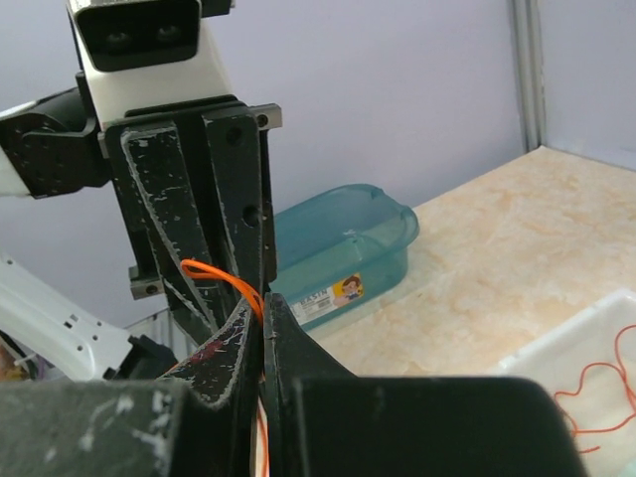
From where the picture was taken, the spot at (x=470, y=297) is about 22.6 in away.
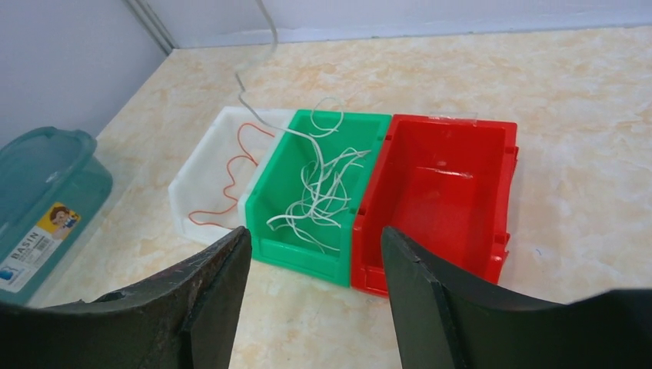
From where the picture was taken, the spot at (x=256, y=298) is about 14.7 in away.
